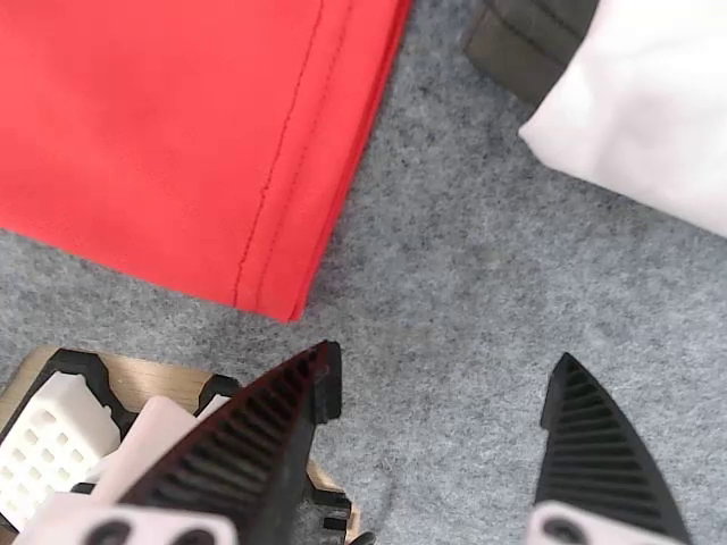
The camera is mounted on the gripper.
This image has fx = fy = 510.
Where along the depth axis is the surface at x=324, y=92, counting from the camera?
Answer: approximately 0.137 m
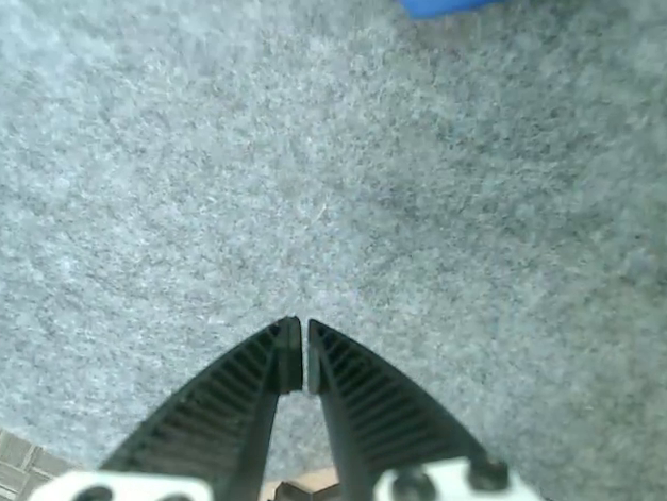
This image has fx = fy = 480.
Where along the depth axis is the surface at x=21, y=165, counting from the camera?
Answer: approximately 0.155 m
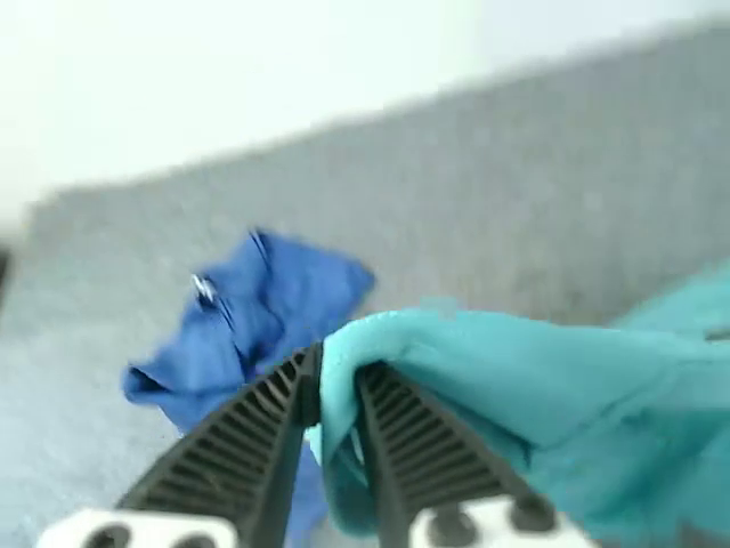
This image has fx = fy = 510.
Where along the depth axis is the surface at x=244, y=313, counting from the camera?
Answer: approximately 0.408 m
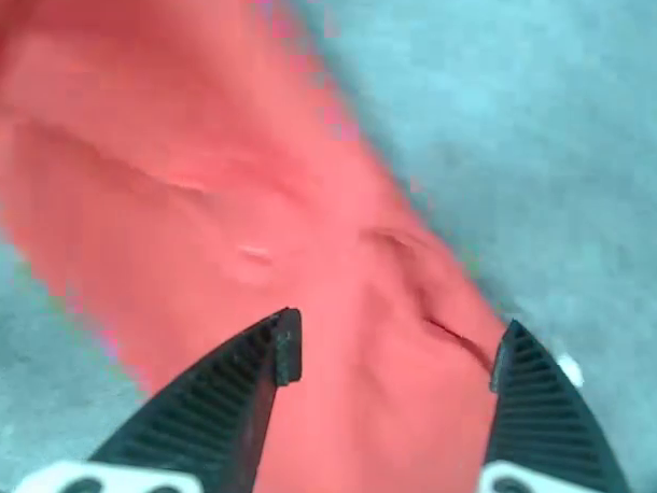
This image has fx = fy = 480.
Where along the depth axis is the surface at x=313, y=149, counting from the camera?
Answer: approximately 0.173 m
